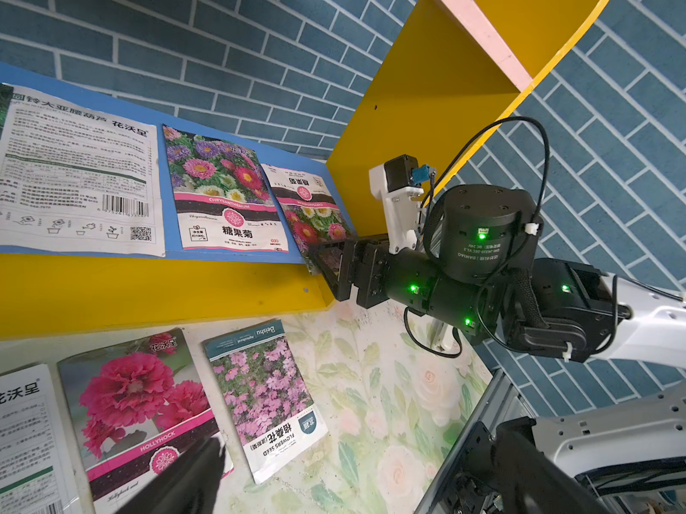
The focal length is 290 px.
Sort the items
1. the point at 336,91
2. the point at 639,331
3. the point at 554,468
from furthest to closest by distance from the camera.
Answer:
the point at 336,91
the point at 639,331
the point at 554,468

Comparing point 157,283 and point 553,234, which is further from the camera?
point 553,234

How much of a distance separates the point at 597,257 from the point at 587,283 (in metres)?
0.453

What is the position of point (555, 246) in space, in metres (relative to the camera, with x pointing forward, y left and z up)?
(0.607, -0.466, 0.020)

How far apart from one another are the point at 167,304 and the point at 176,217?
137 millimetres

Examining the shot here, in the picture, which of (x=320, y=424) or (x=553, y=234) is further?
(x=553, y=234)

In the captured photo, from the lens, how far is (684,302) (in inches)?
8.89

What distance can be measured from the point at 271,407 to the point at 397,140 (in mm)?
373

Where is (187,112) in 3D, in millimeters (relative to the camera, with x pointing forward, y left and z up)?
(573, 289, 252)

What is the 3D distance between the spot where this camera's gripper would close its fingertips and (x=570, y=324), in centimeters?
20.7

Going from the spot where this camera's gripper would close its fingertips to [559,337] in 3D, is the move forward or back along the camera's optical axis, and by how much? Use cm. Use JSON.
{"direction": "forward", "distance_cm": 11.7}

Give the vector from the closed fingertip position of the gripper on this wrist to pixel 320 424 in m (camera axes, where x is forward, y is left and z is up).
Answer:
(0.300, 0.036, -0.163)

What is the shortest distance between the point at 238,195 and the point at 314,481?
347 millimetres

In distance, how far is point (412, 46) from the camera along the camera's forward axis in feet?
1.264

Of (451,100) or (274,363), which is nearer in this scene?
(451,100)

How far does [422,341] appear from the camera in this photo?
61.1cm

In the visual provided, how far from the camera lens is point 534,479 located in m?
0.066

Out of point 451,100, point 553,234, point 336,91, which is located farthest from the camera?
point 336,91

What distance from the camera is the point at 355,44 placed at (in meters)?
0.660

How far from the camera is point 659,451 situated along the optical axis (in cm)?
30.1

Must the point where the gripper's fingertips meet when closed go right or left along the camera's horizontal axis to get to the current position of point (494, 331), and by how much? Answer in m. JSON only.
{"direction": "right", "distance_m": 0.127}

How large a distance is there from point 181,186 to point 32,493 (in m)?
0.279

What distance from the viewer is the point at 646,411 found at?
1.011 ft

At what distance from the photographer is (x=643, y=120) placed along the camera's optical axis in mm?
495

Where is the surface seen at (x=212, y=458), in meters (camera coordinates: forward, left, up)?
(0.083, 0.038, -0.056)

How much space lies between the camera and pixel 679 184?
1.560 feet

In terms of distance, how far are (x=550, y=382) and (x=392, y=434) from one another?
0.459 m
